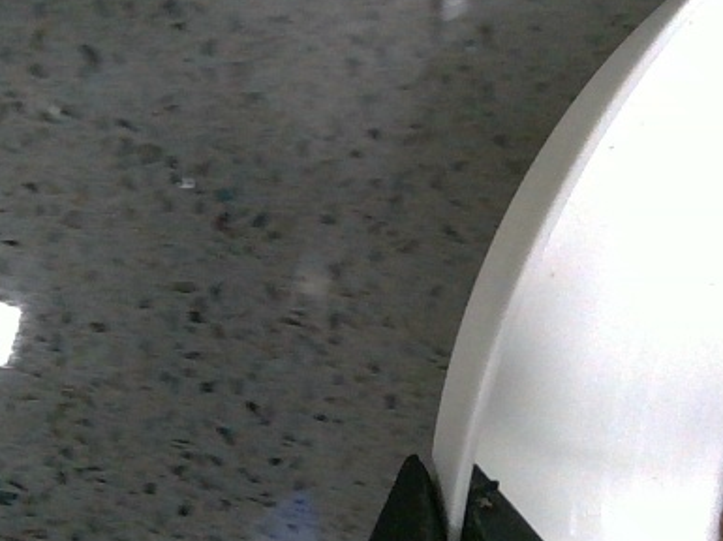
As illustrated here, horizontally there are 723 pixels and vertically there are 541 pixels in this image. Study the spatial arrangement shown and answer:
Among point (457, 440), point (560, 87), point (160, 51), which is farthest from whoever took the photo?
point (560, 87)

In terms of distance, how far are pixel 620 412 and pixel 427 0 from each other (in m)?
0.07

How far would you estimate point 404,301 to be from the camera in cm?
12.2

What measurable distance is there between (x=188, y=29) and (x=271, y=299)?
40 mm

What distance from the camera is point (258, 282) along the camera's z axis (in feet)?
0.38

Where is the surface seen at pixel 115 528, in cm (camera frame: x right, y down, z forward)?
(-3.7, 3.9, 11.0)

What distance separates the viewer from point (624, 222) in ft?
0.37

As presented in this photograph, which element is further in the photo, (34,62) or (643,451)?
(643,451)

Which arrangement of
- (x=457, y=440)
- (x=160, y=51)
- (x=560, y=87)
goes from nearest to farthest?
(x=457, y=440), (x=160, y=51), (x=560, y=87)

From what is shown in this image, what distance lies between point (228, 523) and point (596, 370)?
63mm

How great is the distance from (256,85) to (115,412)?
52mm

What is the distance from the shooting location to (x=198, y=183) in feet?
0.36

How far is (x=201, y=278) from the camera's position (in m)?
0.11

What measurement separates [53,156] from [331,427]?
58 millimetres

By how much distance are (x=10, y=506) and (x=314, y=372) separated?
0.160 feet

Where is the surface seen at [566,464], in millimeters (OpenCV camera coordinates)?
(32, 31, 116)

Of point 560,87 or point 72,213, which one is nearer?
point 72,213

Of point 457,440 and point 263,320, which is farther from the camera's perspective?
point 263,320

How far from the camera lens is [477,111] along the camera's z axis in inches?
4.88

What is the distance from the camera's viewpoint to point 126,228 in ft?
0.35

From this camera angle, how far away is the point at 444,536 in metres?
0.08

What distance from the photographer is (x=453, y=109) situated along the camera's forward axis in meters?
0.12

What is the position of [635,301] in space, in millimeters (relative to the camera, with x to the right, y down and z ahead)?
(43, 5, 118)
